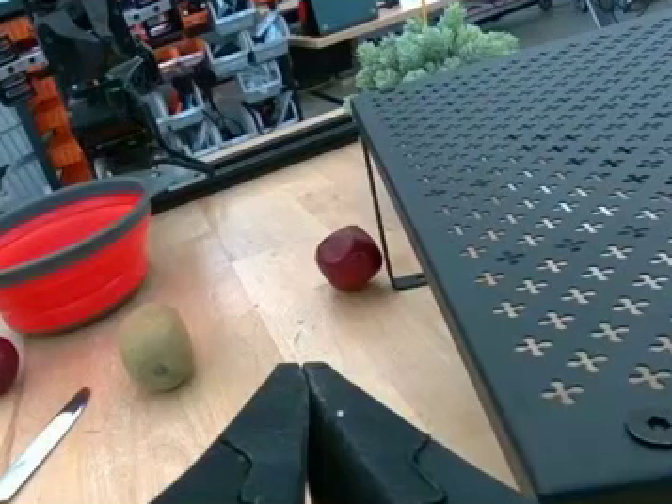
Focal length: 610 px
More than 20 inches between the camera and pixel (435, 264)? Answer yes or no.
no

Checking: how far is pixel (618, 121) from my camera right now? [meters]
It's 0.250 meters away.

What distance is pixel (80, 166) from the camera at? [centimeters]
I'd estimate 265.2 centimeters.

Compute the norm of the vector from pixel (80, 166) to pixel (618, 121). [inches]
Somewhere around 108.0 inches.

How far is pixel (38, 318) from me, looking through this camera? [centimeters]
Approximately 46.1 centimeters.

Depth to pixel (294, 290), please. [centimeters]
Estimated at 47.5 centimeters.

